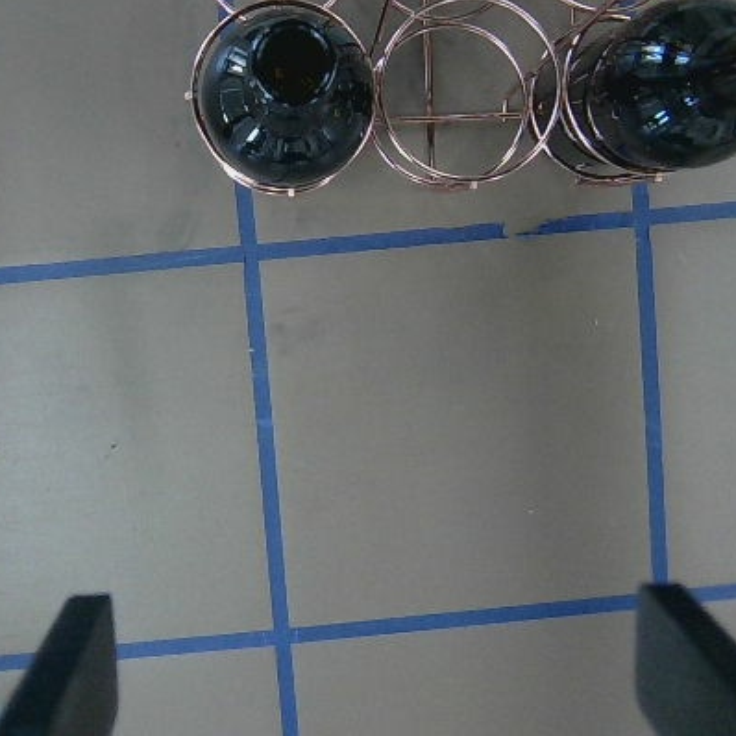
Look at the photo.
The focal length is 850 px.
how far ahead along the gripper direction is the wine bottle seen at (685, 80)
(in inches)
Approx. 7.3 inches.
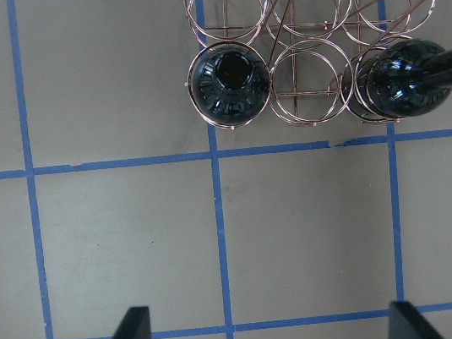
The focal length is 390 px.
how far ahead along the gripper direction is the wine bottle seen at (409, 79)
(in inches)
Approx. 7.6 inches.
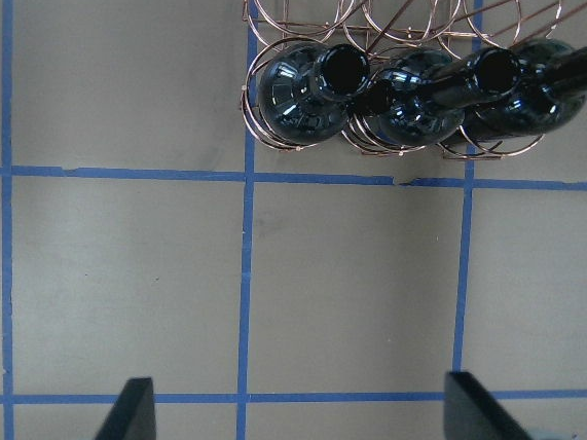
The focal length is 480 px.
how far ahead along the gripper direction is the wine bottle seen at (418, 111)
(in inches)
Approx. 6.7 inches.
